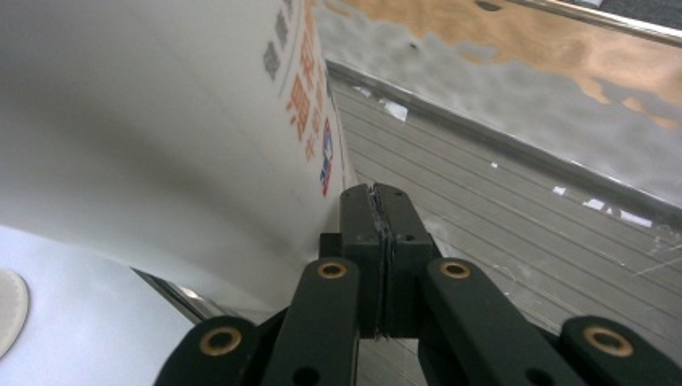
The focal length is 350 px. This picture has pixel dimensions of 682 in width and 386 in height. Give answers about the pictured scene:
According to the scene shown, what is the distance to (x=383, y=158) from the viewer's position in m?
0.191

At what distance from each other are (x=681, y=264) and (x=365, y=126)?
6.20 inches

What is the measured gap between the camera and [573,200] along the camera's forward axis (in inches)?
6.57

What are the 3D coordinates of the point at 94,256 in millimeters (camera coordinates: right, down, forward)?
(-136, 35, 192)

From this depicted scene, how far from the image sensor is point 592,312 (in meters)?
0.146

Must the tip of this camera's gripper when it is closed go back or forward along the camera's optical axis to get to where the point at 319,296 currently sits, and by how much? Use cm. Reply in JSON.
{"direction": "back", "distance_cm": 4.9}

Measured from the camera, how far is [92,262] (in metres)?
0.190

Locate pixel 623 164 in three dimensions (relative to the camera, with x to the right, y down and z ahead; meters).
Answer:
(0.129, -0.013, 0.158)

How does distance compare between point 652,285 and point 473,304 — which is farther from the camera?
point 652,285

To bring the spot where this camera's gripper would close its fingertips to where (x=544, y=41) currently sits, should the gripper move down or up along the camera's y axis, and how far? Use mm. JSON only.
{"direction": "up", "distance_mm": 65}

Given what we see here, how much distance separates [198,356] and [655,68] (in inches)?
6.35

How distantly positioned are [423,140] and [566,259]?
8.9 centimetres

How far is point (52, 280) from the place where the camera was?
0.189 metres

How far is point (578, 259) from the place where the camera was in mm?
156

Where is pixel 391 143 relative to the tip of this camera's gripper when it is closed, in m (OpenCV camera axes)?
(0.020, -0.034, 0.083)

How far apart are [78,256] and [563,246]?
0.823ft

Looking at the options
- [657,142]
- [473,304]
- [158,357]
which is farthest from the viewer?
[158,357]

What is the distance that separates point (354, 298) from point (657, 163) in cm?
16.0

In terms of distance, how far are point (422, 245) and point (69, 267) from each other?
0.666 feet

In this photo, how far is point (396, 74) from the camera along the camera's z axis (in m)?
0.203

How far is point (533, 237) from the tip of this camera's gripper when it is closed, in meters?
0.096

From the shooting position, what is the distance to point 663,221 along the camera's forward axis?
0.157 meters

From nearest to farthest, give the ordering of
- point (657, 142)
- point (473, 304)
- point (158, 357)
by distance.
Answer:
point (473, 304) < point (657, 142) < point (158, 357)

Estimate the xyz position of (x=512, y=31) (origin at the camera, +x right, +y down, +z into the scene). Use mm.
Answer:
(68, -64, 138)

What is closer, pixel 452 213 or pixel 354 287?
pixel 354 287

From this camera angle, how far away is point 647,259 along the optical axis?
152mm

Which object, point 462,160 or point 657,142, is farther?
point 462,160
